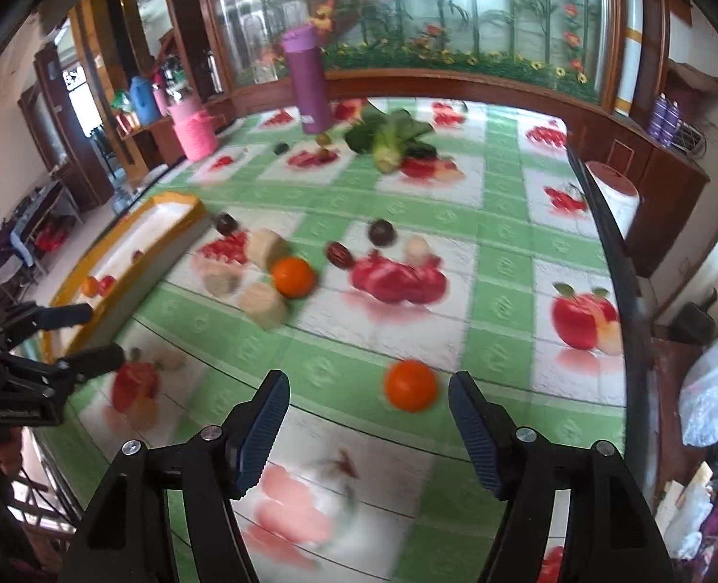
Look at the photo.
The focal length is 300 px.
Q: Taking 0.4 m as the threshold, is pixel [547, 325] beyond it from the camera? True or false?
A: False
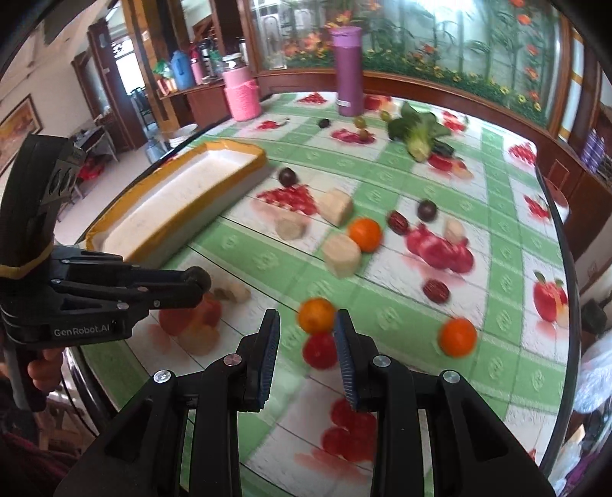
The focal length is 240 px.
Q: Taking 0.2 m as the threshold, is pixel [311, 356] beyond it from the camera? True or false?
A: False
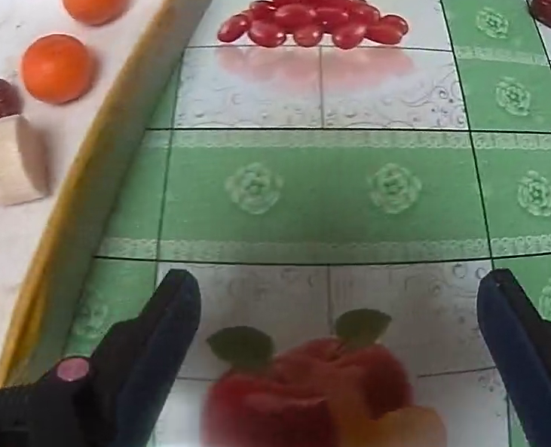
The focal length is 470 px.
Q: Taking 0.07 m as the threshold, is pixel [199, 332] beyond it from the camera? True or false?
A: True
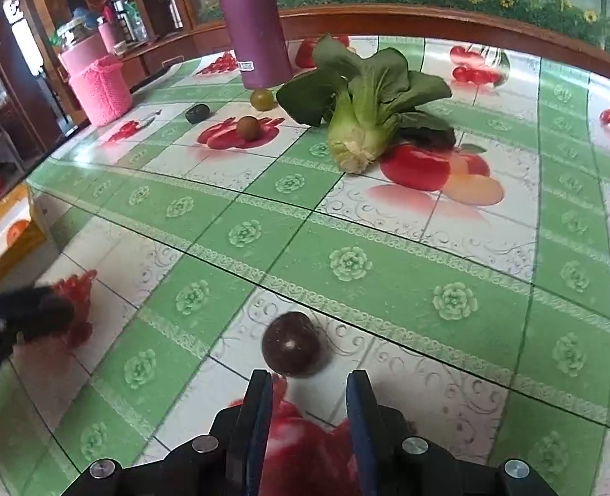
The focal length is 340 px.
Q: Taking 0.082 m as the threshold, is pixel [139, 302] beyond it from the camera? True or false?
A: True
